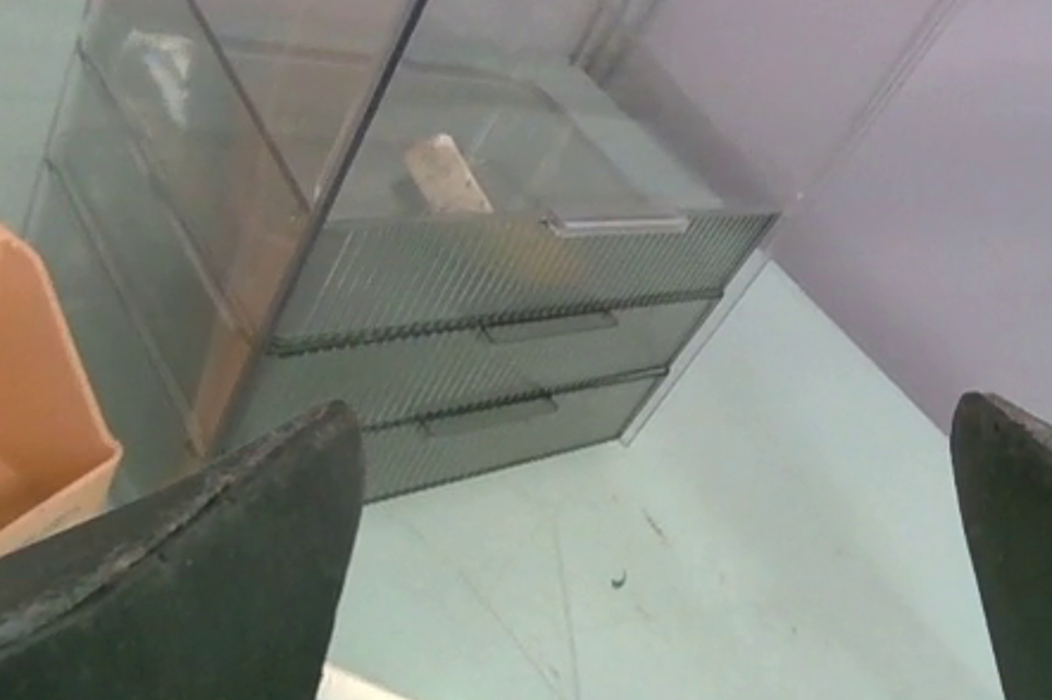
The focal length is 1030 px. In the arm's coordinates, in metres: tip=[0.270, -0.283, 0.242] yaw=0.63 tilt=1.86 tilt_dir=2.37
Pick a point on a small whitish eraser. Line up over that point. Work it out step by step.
Small whitish eraser: pixel (439, 167)
Going straight down, the gripper lands: below the picture
Gap right in the picture ≈ -0.038 m
Gap up in the picture ≈ 0.241 m
Picture right, in the arm's axes = (cos(yaw), sin(yaw)) = (cos(0.63), sin(0.63)) = (0.808, 0.589)
Picture up, in the arm's axes = (-sin(yaw), cos(yaw)) = (-0.589, 0.808)
Move = gap right × picture right + gap up × picture up = -0.038 × (0.808, 0.589) + 0.241 × (-0.589, 0.808) = (-0.173, 0.172) m
Target = tip + move = (0.270, -0.283) + (-0.173, 0.172) = (0.097, -0.111) m
Distance to move = √((-0.173)² + 0.172²) = 0.244 m
Lined up before moving (within 0.02 m)? 0.244 ≥ 0.02, so no
